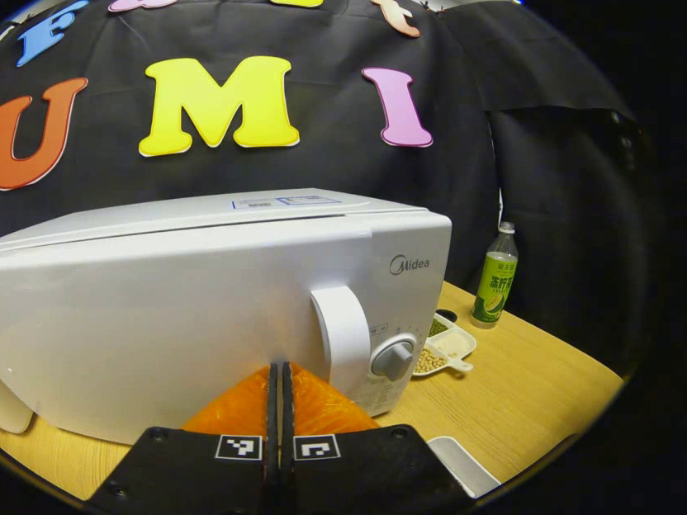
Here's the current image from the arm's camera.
What's nearer the camera in this picture, the surface at 327,91 or the surface at 209,416? Reply in plain English.
The surface at 209,416, I think.

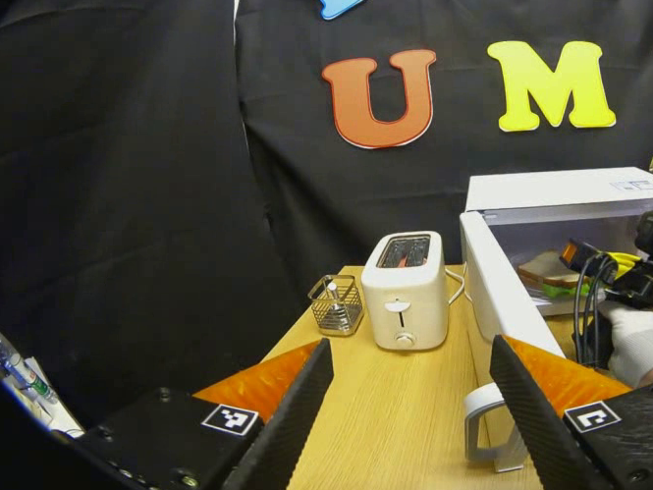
What's nearer the camera in this picture, the surface at 316,187 or the surface at 477,391? Reply in plain English.
The surface at 477,391, I think.

